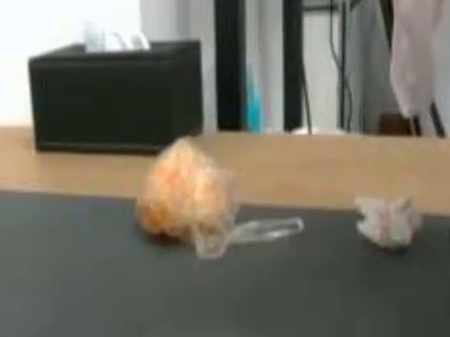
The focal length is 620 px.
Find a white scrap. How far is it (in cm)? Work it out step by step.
Pixel: (389, 224)
Edge pixels: (357, 224), (421, 224)
Span in pixels = 421 − 357 = 64 px
Actual span ≈ 4.8 cm
Depth = focal length × actual span ÷ span in pixels = 620 × 4.8 ÷ 64 = 46.5 cm
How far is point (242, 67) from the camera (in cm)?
97.8
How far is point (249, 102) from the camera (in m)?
1.105
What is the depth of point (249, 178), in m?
0.671
